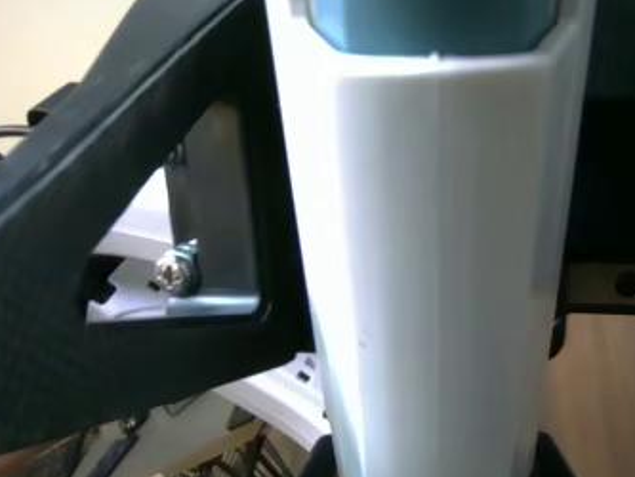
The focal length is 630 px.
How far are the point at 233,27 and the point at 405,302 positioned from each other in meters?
0.05

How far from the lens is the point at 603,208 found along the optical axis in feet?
0.36

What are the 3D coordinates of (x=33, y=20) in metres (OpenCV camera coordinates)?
(-0.755, -0.593, 1.871)

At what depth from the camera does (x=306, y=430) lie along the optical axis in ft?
1.26

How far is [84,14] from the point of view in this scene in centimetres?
185.7

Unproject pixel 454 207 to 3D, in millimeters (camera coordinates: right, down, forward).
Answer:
(11, -3, 49)

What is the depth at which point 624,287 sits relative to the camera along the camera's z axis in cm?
11.2

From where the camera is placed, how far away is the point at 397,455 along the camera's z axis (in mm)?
63

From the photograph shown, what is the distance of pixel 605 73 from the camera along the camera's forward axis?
3.74 inches

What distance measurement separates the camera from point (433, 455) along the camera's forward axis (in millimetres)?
62

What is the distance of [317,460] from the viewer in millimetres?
85

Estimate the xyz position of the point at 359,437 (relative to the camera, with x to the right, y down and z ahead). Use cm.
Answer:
(0.5, 2.1, 6.5)

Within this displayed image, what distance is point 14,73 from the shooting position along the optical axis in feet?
6.36
